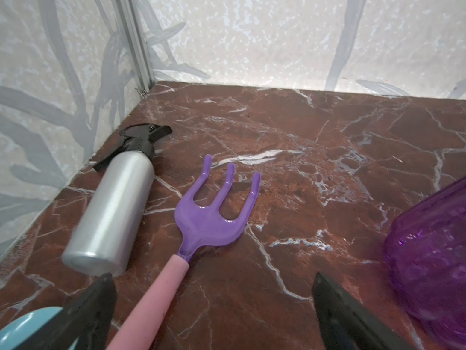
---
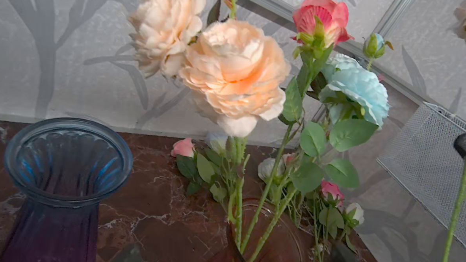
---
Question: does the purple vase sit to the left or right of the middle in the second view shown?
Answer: left

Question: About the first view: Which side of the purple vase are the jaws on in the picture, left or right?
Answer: left

